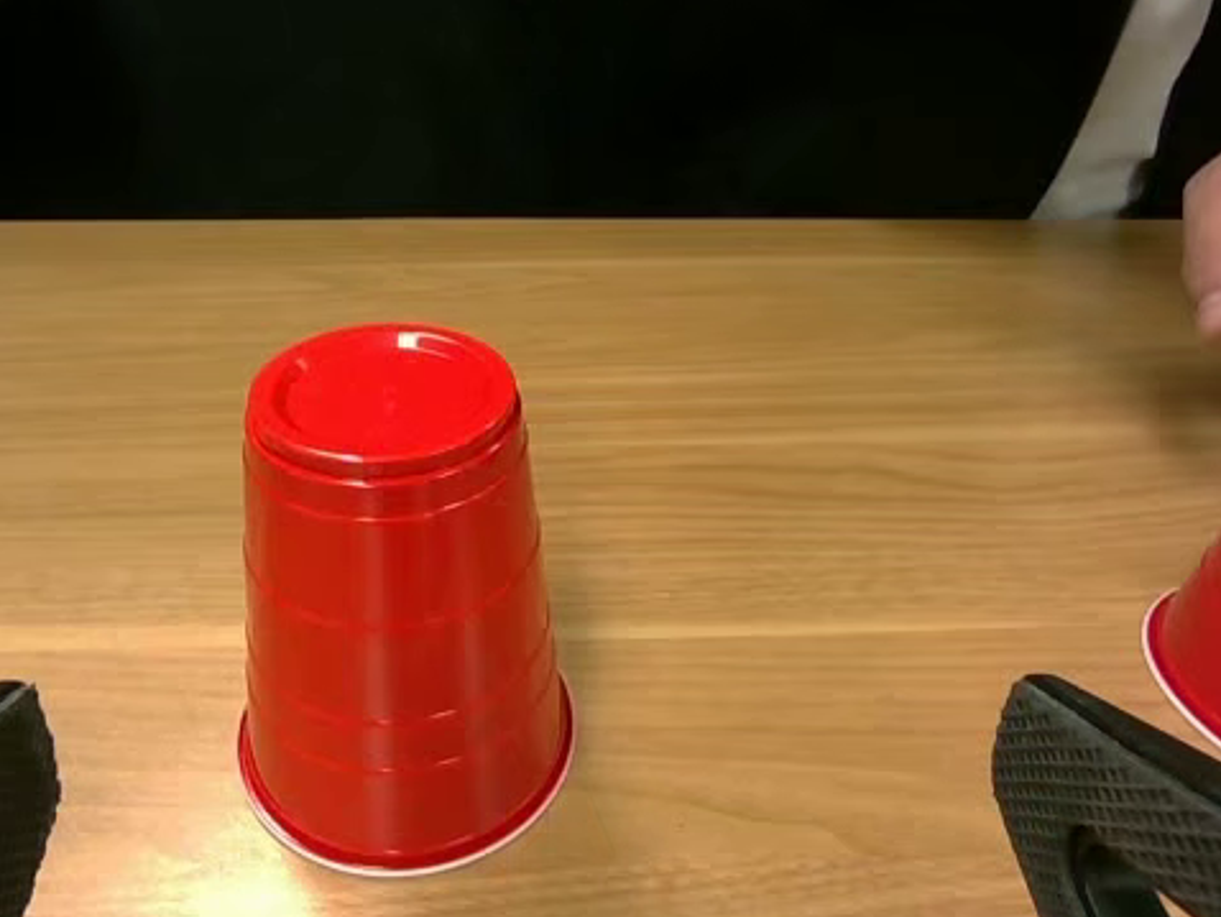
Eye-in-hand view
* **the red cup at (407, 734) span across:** 6.9 cm
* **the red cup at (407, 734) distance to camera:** 22.9 cm
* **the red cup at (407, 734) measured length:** 13.5 cm
